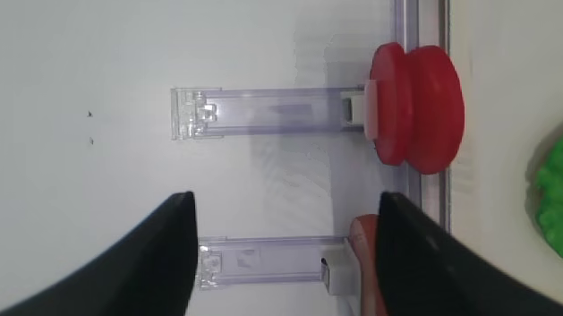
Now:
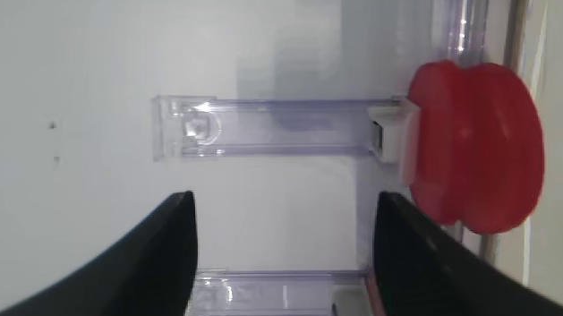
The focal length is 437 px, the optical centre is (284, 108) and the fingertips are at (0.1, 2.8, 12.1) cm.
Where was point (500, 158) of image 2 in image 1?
[434, 106]
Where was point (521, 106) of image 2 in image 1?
[446, 68]
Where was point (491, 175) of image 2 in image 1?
[428, 121]
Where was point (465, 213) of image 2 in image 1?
[413, 156]
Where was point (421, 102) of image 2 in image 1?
[376, 76]
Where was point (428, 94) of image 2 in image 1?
[380, 67]
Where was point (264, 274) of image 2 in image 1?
[261, 240]
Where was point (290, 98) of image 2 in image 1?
[280, 88]
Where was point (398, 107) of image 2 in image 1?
[362, 90]
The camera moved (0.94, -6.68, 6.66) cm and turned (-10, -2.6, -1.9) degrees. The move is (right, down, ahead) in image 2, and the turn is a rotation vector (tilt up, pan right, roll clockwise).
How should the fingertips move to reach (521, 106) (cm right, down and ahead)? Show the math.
Same point in image 1: (446, 68)
Lens distortion: small
Without the rotation = (446, 68) rotated by (10, 2.6, 1.9) degrees = (477, -6)
Disparity in y = -6 - 106 = -112 px
Pixels from centre = -6 - 108 = -114 px
Depth = (focal length × move down - pixels from centre × move ahead) / disparity = (437 × (-6.68) - (-114) × 6.66) / (-112) = (-2919.16 - (-759.24)) / (-112) = -2159.92 / (-112) = 19.3 cm
Right of the camera = (x - centre x) × depth / focal length = (521 - 284) × 19.3 / 437 = 10.5 cm
Down from the camera = (y - centre y) × depth / focal length = (106 - 108) × 19.3 / 437 = -0.1 cm
Offset = (right, down, depth) - fingertips = (10.5, -0.1, 19.3) - (0.1, 2.8, 12.1) = (10.4, -2.9, 7.2) cm
Would the fingertips close on that exact spot? no
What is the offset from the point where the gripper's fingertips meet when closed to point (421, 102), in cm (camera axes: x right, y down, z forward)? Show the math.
Same point in image 1: (376, 76)
Lens distortion: small
Without the rotation = (376, 76) rotated by (10, 2.6, 1.9) degrees = (402, 0)
Disparity in y = 0 - 102 = -102 px
Pixels from centre = 0 - 108 = -108 px
Depth = (focal length × move down - pixels from centre × move ahead) / disparity = (437 × (-6.68) - (-108) × 6.66) / (-102) = (-2919.16 - (-719.28)) / (-102) = -2199.88 / (-102) = 21.6 cm
Right of the camera = (x - centre x) × depth / focal length = (421 - 284) × 21.6 / 437 = 6.8 cm
Down from the camera = (y - centre y) × depth / focal length = (102 - 108) × 21.6 / 437 = -0.3 cm
Offset = (right, down, depth) - fingertips = (6.8, -0.3, 21.6) - (0.1, 2.8, 12.1) = (6.7, -3.1, 9.5) cm
Would the fingertips close on that exact spot? no
